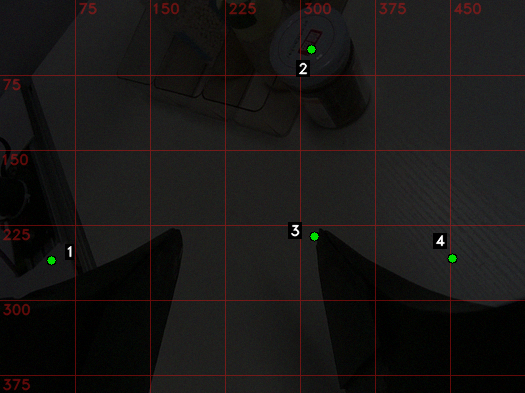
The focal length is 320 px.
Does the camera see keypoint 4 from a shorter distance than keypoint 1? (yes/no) yes
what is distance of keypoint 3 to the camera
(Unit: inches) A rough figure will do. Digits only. 12
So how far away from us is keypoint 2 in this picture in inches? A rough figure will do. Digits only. 9
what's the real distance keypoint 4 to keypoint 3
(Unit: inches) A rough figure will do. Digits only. 4
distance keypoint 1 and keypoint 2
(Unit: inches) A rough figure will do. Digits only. 19
